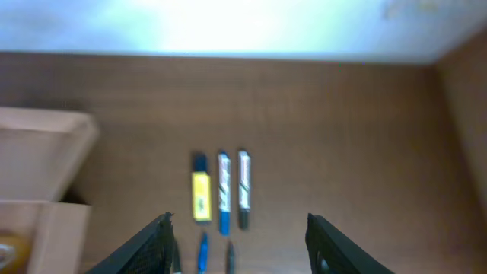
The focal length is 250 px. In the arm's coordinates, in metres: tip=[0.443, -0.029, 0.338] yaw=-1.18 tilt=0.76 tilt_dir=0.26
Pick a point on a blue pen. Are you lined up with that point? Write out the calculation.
Blue pen: at (203, 248)
Spot straight below the gripper: (216, 221)
Offset right in the picture ≈ -0.019 m
Offset up in the picture ≈ -0.042 m
Picture right, in the arm's axes = (cos(yaw), sin(yaw)) = (cos(-1.18), sin(-1.18)) = (0.381, -0.925)
Picture up, in the arm's axes = (-sin(yaw), cos(yaw)) = (0.925, 0.381)
Move = offset right × picture right + offset up × picture up = -0.019 × (0.381, -0.925) + (-0.042) × (0.925, 0.381) = (-0.046, 0.002) m
Goal = tip + move = (0.443, -0.029) + (-0.046, 0.002) = (0.397, -0.027) m
Distance to move = √((-0.046)² + 0.002²) = 0.046 m
Lined up (within 0.02 m)? 0.046 ≥ 0.02, so no
